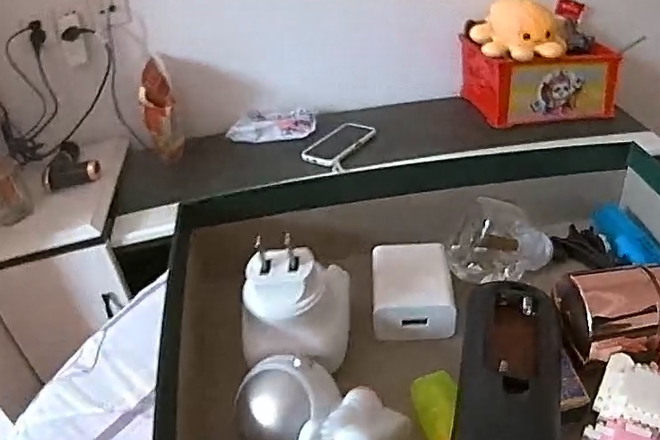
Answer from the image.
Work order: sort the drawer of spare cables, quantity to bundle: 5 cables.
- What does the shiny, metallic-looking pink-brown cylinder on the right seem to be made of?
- Metal
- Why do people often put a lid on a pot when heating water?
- A lid keeps the heat in, so the water boils faster.
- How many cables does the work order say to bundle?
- 5 cables
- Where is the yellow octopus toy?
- On top of the red box
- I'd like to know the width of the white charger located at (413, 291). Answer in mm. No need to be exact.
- 38 millimetres
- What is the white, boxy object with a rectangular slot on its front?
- It is a USB power adapter.
